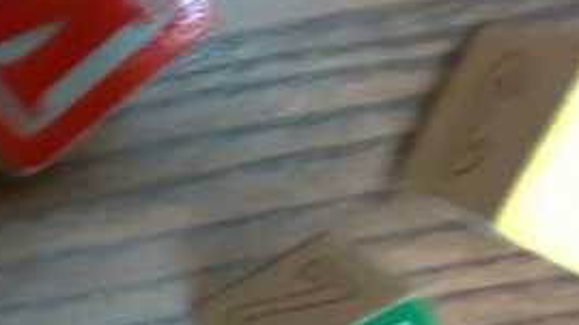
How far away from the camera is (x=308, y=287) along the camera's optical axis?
11.1 cm

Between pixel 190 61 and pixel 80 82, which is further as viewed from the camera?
pixel 190 61

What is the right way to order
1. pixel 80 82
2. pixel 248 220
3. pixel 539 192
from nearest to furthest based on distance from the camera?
pixel 80 82, pixel 539 192, pixel 248 220

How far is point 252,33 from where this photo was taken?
4.57 inches

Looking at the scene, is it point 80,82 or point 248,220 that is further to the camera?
point 248,220

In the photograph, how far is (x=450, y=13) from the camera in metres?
0.126

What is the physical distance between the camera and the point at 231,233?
121 millimetres

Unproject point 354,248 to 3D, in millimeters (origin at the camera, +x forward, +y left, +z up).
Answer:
(129, -11, -16)

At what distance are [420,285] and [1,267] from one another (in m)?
0.076

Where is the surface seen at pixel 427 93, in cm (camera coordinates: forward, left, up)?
(12.8, -2.2, 1.1)

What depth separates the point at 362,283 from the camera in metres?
0.106

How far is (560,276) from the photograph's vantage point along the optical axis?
0.144 metres

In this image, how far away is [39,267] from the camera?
0.364 feet

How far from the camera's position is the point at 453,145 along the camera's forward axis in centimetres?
11.5

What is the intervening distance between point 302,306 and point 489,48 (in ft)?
0.167

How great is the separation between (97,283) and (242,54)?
0.045m

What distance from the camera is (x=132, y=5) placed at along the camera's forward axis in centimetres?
8.0

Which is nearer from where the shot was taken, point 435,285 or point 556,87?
point 556,87

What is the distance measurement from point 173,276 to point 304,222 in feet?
0.081

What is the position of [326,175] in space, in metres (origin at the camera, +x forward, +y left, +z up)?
(0.124, -0.006, -0.002)

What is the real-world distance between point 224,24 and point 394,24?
2.9 cm

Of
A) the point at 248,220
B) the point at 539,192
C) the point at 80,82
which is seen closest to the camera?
the point at 80,82
